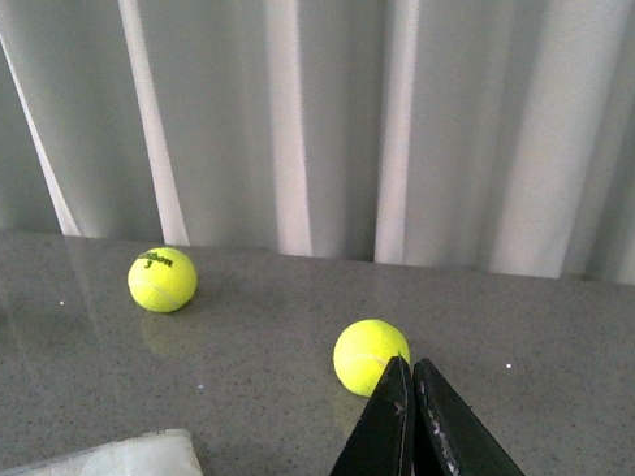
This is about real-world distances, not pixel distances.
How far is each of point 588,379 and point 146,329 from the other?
1.457 ft

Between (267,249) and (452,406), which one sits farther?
(267,249)

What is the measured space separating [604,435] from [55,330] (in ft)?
1.750

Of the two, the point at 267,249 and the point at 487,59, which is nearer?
the point at 487,59

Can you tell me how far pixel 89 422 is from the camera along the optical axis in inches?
17.49

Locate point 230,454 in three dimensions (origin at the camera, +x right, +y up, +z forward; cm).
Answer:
(-6.8, -17.2, 41.1)

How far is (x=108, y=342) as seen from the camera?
531 millimetres

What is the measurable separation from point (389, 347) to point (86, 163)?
1.495 ft

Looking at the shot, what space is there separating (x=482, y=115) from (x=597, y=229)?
8.72 inches

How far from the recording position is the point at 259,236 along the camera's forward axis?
0.706 metres

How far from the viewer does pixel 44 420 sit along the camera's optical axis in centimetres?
44.7

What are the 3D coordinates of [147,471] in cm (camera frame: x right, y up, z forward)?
(-10.5, -14.6, 32.4)

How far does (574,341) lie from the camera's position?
0.517 metres

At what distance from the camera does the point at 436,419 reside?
7.8cm

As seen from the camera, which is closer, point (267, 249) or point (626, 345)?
point (626, 345)

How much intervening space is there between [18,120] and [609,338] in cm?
72.5

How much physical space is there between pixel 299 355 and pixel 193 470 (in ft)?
0.615

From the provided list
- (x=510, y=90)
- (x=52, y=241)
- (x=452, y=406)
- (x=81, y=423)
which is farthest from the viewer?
(x=52, y=241)

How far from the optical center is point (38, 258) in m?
0.668

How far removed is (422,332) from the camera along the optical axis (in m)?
0.536

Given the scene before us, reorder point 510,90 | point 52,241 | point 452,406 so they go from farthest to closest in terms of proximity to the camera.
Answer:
point 52,241 → point 510,90 → point 452,406

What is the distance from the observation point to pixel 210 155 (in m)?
0.640

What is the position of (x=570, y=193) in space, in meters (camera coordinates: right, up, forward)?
(0.288, 0.051, 0.569)
